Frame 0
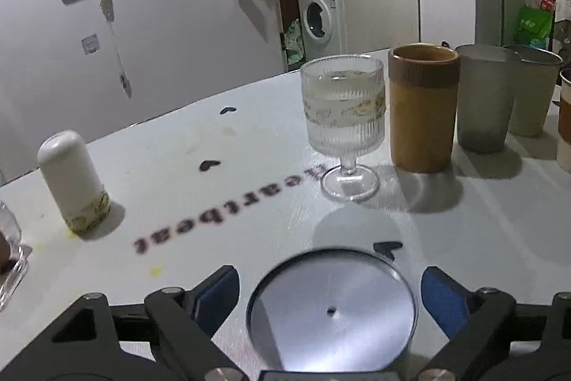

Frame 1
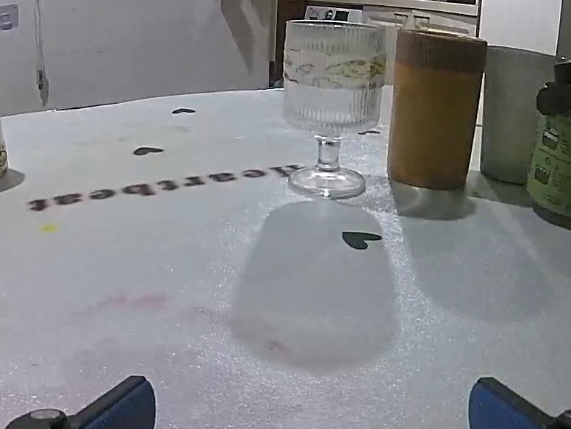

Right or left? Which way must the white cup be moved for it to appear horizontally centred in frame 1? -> Left.
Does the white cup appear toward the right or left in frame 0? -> Left.
